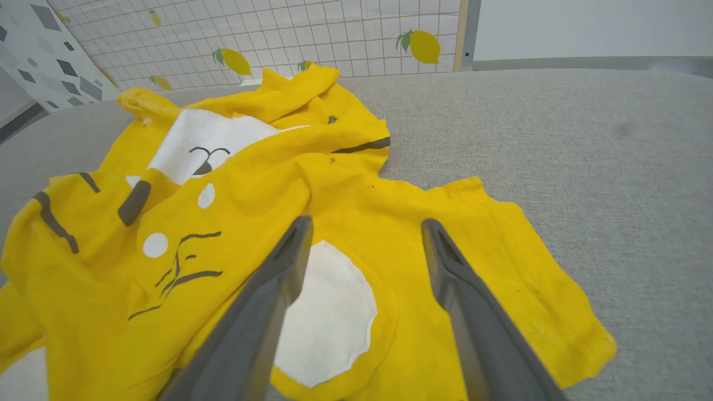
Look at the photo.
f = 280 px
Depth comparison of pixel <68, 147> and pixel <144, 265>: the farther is pixel <68, 147>.
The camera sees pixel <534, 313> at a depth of 13 centimetres.
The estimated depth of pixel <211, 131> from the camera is 25 centimetres.
